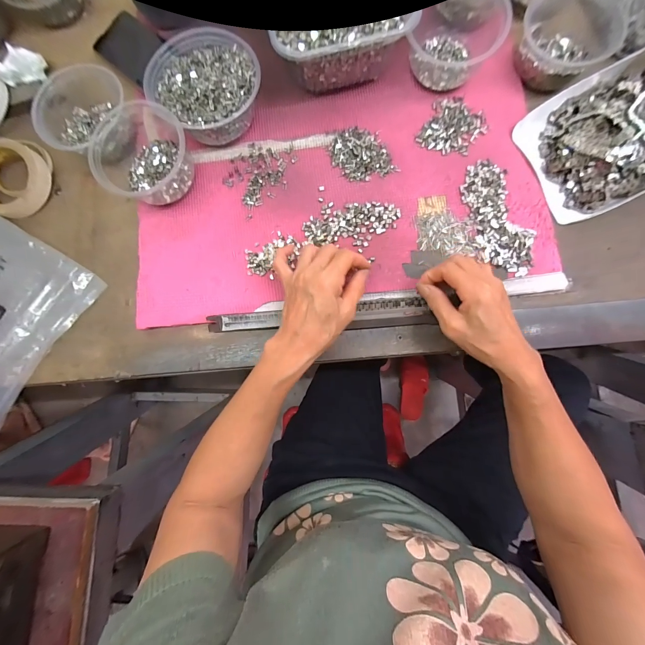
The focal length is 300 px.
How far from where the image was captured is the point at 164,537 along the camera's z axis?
279 mm

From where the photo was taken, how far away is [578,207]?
37.3 cm

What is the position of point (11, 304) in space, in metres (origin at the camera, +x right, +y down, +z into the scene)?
(-0.409, -0.023, 0.393)

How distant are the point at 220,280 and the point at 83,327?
18.6cm

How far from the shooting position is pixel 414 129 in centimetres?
39.5

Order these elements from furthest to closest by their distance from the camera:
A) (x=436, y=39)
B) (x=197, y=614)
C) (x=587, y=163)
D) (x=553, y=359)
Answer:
(x=553, y=359) > (x=436, y=39) > (x=587, y=163) > (x=197, y=614)

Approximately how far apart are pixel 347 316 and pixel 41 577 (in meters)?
0.505

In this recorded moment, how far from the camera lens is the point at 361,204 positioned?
0.381 m

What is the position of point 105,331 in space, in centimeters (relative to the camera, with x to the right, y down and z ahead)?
(-27.7, 1.1, 38.2)

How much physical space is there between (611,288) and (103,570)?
0.764 meters

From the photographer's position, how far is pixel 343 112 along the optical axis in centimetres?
41.2

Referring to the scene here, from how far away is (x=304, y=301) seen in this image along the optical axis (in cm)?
29.6

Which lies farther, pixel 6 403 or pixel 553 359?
pixel 553 359

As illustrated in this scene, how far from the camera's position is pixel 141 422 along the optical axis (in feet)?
3.440

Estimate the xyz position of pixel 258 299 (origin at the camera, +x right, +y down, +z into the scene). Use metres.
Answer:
(-0.080, -0.029, 0.375)

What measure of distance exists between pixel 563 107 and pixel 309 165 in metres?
0.324

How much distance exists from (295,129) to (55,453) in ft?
2.606

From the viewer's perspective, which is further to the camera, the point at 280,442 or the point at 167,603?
the point at 280,442

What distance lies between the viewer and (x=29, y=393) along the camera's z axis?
1.027 metres

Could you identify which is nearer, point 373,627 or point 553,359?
point 373,627

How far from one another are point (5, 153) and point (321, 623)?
2.162 feet

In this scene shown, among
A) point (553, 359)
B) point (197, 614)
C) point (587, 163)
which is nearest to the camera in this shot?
point (197, 614)

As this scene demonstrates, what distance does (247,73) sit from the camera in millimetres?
354
